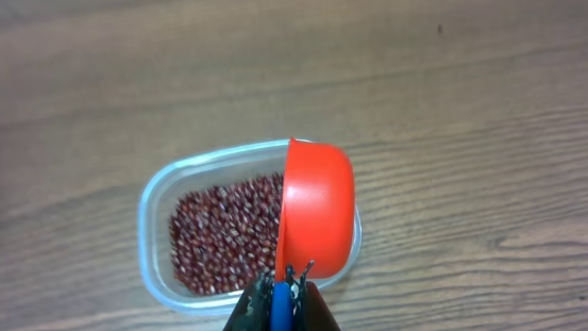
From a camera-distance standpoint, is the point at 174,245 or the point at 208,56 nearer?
the point at 174,245

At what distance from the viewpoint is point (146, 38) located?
423 mm

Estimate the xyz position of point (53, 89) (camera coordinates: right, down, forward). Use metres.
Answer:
(-0.274, -0.086, 0.392)

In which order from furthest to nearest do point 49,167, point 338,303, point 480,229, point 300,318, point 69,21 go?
point 69,21, point 49,167, point 480,229, point 338,303, point 300,318

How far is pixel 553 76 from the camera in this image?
39.4 cm

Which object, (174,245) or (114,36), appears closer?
(174,245)

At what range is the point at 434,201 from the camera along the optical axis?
33.2cm

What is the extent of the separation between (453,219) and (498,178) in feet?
0.221

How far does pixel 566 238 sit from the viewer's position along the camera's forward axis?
31.5 centimetres

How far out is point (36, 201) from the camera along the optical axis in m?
0.336

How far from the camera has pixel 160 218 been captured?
266 mm

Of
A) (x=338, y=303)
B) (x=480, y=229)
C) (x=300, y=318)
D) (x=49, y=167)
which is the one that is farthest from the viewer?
(x=49, y=167)

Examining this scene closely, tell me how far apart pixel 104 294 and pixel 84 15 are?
0.351 metres

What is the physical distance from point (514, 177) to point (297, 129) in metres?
0.223

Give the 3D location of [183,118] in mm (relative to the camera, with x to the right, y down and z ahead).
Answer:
(-119, -50, 374)

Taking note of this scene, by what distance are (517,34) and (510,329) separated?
0.339m

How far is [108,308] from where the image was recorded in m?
0.294

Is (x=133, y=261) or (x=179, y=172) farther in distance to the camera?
(x=133, y=261)

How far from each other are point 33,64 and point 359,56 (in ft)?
1.270

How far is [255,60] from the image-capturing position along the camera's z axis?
407 mm

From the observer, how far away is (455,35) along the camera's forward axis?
421 mm

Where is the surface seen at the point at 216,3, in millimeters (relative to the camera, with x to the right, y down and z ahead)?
(-100, -208, 447)

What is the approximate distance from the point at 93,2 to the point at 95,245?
32.0cm
